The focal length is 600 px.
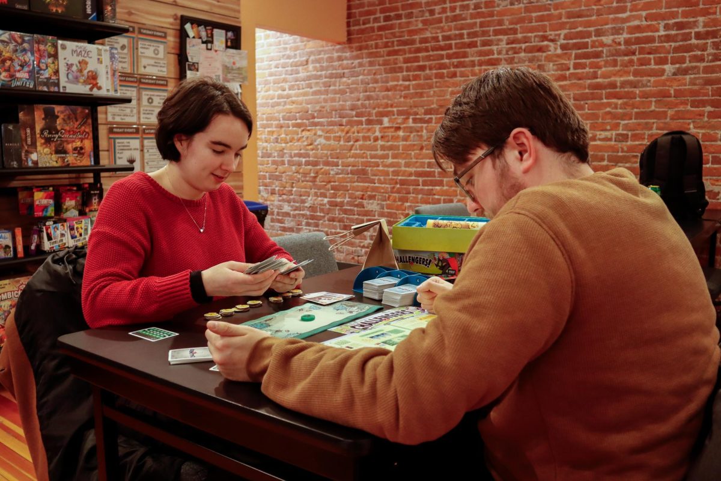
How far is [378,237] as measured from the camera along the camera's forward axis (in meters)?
2.09

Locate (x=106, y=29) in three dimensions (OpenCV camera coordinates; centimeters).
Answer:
(-150, -125, 352)

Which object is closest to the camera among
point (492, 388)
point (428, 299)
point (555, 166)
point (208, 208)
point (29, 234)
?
point (492, 388)

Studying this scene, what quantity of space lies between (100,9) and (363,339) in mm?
3116

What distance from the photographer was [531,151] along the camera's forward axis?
3.58 feet

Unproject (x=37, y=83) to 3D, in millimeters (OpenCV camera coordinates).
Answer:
(-1746, -849, 3225)

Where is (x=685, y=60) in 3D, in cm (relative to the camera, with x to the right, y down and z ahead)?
(246, -136, 452)

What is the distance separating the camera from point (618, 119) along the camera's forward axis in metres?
4.83

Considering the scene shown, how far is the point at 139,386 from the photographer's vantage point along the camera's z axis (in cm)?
125

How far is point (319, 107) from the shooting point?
21.5ft

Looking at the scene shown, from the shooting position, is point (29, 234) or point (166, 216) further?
point (29, 234)

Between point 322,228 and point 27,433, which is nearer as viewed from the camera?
point 27,433

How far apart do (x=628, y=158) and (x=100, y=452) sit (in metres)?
4.54

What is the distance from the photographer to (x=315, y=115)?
21.7 feet

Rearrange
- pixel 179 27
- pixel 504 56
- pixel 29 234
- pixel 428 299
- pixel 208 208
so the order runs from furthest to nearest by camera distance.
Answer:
pixel 504 56, pixel 179 27, pixel 29 234, pixel 208 208, pixel 428 299

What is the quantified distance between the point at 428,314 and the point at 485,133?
2.09 feet

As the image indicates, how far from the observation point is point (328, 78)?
6.49 metres

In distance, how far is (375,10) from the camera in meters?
6.15

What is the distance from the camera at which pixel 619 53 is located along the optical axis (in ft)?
15.7

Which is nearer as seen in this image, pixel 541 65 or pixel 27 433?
pixel 27 433

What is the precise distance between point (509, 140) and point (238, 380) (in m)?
0.67

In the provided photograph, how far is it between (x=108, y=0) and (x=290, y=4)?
8.36ft

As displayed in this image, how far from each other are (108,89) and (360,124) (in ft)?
10.2
